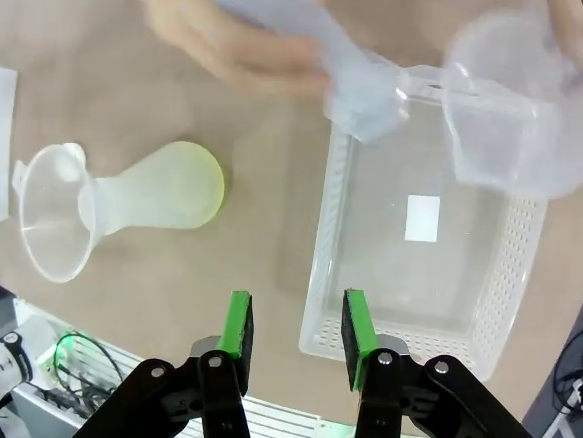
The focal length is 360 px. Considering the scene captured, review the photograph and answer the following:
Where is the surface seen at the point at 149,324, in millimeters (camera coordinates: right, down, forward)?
(-208, 155, 489)

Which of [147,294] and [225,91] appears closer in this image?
[225,91]

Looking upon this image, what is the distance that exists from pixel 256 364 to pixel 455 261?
0.947 feet

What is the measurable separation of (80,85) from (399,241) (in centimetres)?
47.7

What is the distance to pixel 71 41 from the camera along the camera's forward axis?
1.392 ft

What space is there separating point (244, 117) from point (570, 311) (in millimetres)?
477

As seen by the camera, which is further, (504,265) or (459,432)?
(504,265)

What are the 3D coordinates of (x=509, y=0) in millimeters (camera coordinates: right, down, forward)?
(252, -251, 308)

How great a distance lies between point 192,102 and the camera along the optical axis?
16.01 inches

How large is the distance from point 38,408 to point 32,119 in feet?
2.783

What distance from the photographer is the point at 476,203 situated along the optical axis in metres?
0.364

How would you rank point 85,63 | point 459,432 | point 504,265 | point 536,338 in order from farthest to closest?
1. point 85,63
2. point 536,338
3. point 504,265
4. point 459,432

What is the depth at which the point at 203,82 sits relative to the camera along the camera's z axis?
399 mm

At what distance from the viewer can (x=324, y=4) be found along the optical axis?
0.354 m

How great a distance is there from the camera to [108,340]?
0.517 m

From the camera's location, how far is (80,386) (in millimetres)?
731

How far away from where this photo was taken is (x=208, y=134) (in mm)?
411
